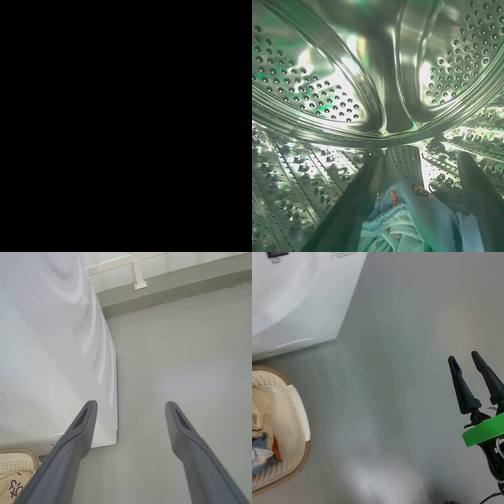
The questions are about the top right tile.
Work out how far the steel drum at (293, 65) is from the camera's viewpoint. Measure in millimeters. Answer in JSON.
Answer:
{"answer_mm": 331}
Answer this for the image: the spot at pixel (438, 118) closer to the camera than the spot at pixel (364, 41)? Answer in JSON.
Answer:
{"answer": false}
Of the spot at pixel (345, 28) and the spot at pixel (366, 81), which lies nearer to the camera? Answer in JSON.
Answer:
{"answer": "spot at pixel (345, 28)"}
